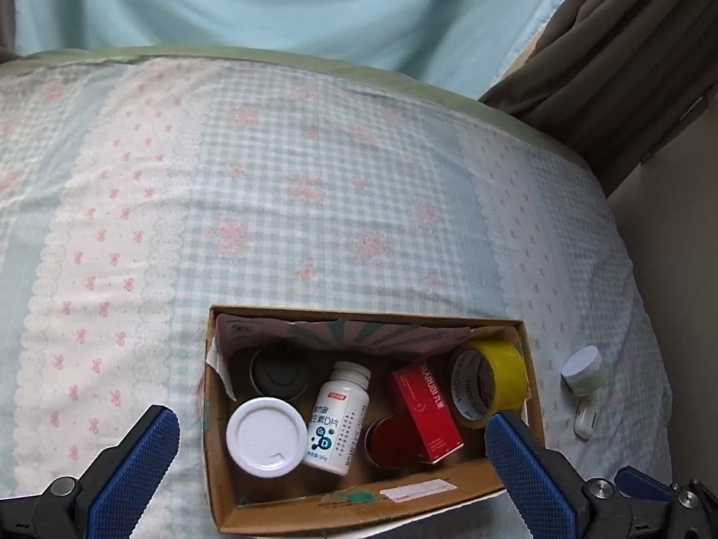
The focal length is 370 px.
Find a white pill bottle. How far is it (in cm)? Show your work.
Position in the image: (337, 418)
Edge pixels: (313, 409), (361, 423)
Size in pixels = √((361 - 313)² + (423 - 409)²) = 50 px
Actual size ≈ 4.7 cm
Distance = focal length × actual size / size in pixels = 370 × 4.7 / 50 = 34.8 cm
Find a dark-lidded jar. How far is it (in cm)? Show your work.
Position in the image: (279, 368)
Edge pixels: (251, 364), (313, 379)
Size in pixels = √((313 - 251)² + (379 - 364)²) = 64 px
Actual size ≈ 5.8 cm
Distance = focal length × actual size / size in pixels = 370 × 5.8 / 64 = 33.5 cm
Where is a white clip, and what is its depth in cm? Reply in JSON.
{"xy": [585, 418], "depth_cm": 44.3}
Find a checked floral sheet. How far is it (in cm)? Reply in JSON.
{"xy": [273, 227], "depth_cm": 42.0}
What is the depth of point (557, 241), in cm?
57.2
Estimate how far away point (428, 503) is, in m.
0.268
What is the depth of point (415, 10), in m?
0.638
